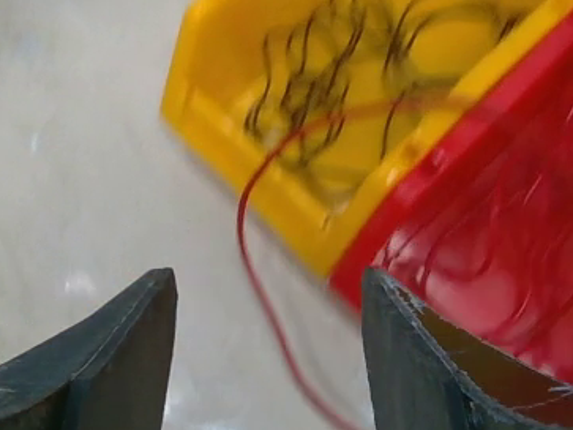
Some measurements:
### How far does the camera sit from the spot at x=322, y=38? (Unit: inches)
13.4 inches

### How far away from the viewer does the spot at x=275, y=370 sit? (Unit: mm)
302 millimeters

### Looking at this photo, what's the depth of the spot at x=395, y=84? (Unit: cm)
32.9 centimeters

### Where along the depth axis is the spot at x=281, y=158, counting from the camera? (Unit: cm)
32.4 centimeters

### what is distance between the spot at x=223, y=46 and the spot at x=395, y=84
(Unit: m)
0.094 meters

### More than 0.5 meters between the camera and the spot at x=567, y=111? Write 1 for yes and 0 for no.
0

